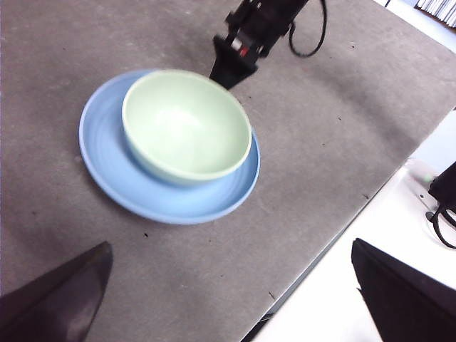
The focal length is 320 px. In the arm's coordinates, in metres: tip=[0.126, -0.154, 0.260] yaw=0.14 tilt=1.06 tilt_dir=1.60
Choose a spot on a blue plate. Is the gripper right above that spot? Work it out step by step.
Blue plate: at (155, 199)
Spot straight below the gripper: below the picture
Gap right in the picture ≈ -0.052 m
Gap up in the picture ≈ 0.154 m
Picture right, in the arm's axes = (cos(yaw), sin(yaw)) = (cos(0.14), sin(0.14)) = (0.990, 0.140)
Picture up, in the arm's axes = (-sin(yaw), cos(yaw)) = (-0.140, 0.990)
Move = gap right × picture right + gap up × picture up = -0.052 × (0.990, 0.140) + 0.154 × (-0.140, 0.990) = (-0.073, 0.145) m
New position = tip + move = (0.126, -0.154) + (-0.073, 0.145) = (0.053, -0.009) m
Distance to move = √((-0.073)² + 0.145²) = 0.162 m
Lined up (within 0.02 m)? 0.162 ≥ 0.02, so no
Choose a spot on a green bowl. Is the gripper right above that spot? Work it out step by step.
Green bowl: at (187, 128)
Spot straight below the gripper: below the picture
Gap right in the picture ≈ -0.027 m
Gap up in the picture ≈ 0.254 m
Picture right, in the arm's axes = (cos(yaw), sin(yaw)) = (cos(0.14), sin(0.14)) = (0.990, 0.140)
Picture up, in the arm's axes = (-sin(yaw), cos(yaw)) = (-0.140, 0.990)
Move = gap right × picture right + gap up × picture up = -0.027 × (0.990, 0.140) + 0.254 × (-0.140, 0.990) = (-0.062, 0.248) m
New position = tip + move = (0.126, -0.154) + (-0.062, 0.248) = (0.064, 0.094) m
Distance to move = √((-0.062)² + 0.248²) = 0.256 m
Lined up (within 0.02 m)? 0.256 ≥ 0.02, so no
